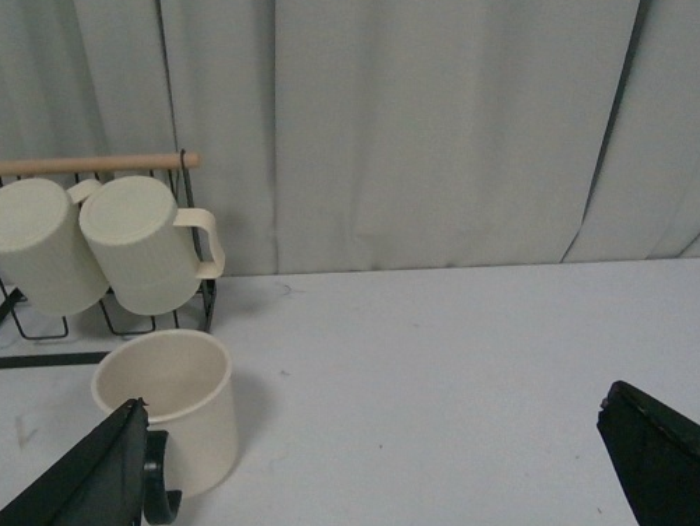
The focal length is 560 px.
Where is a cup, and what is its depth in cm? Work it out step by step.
Location: (176, 371)
Edges: (131, 340), (234, 462)
Apparent span = sqrt((234 - 131)^2 + (462 - 340)^2) = 160 px
Real span: about 11.7 cm
Distance from the camera = focal length * real span / apparent span = 560 * 11.7 / 160 = 41.0 cm
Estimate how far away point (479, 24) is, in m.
0.490
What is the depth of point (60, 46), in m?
0.489
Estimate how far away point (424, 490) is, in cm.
39.5
